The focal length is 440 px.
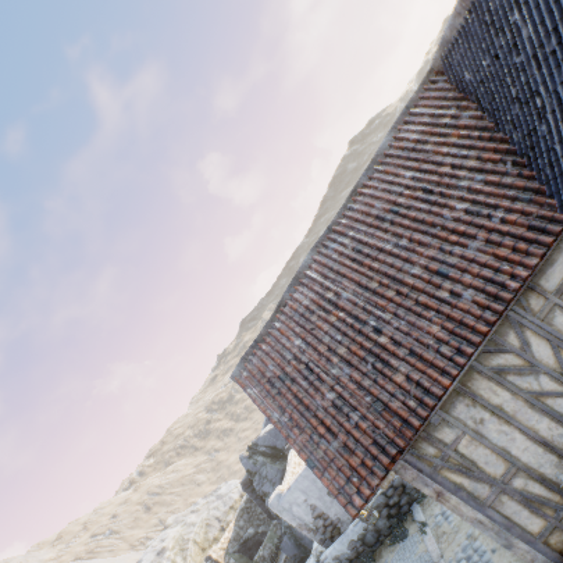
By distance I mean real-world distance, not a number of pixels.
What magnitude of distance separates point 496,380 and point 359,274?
10.3 feet

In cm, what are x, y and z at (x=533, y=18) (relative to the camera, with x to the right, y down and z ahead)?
(320, -330, 629)

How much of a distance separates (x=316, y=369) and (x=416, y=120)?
5416 millimetres

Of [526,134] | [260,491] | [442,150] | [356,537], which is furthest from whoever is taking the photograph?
[260,491]

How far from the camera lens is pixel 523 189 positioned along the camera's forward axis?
7221mm

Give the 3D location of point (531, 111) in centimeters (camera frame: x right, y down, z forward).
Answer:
(358, -238, 691)

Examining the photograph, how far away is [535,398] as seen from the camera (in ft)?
21.4

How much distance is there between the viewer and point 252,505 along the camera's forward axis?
26.2 meters

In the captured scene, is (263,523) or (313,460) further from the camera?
(263,523)

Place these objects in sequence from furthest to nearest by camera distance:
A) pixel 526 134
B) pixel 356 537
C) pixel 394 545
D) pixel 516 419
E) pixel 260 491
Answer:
pixel 260 491
pixel 356 537
pixel 394 545
pixel 526 134
pixel 516 419

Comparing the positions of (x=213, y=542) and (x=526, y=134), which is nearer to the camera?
(x=526, y=134)

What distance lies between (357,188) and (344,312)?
2875 millimetres

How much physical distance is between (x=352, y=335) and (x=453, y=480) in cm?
285

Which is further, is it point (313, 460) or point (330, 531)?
point (330, 531)

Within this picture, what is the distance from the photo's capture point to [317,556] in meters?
13.3

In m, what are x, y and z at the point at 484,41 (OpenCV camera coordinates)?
(3.17, -3.71, 7.65)

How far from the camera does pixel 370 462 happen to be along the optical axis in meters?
6.70

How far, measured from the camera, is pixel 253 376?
944 centimetres

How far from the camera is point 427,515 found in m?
11.1

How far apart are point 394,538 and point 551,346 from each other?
26.4ft

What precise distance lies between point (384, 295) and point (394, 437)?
252 cm

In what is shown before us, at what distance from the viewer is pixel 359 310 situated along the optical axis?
27.3 feet

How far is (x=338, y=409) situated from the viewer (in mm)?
7624
